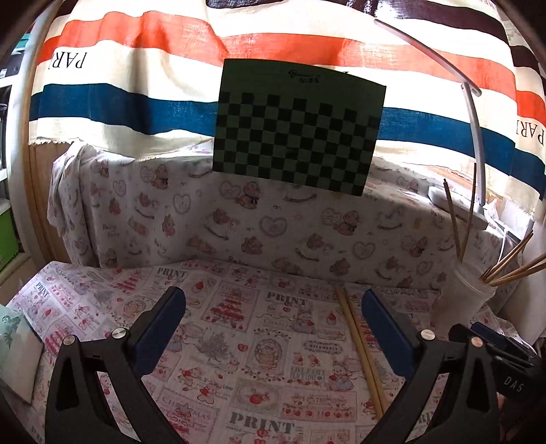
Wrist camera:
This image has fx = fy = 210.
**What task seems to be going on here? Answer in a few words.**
Handling chopstick-like sticks

**If I'm looking through this camera, how far away is the cloth-covered ledge at pixel (238, 218), in centimeters? Tell me briefly.**
Maybe 27.5 centimeters.

**How far back from the lens is pixel (237, 69), in centimeters? Tell me briefly.**
Close to 16.8 centimeters.

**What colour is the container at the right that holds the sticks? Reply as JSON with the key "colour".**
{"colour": "white"}

**How far is pixel (231, 382) from pixel (349, 107), in centimeters? Tell me briefly.**
The distance is about 28.7 centimeters.

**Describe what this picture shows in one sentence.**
A gripper's two dark fingers reach over a table covered in a printed cloth, with thin sticks lying on it, a white container of more sticks at the right, and a dark checkered board, a desk lamp and a striped cloth behind.

**Give the 3D distance separating the cloth-covered ledge at pixel (238, 218) and pixel (449, 192). In centimeters, please. Tell me briefly.**
It comes to 29.6 centimeters.

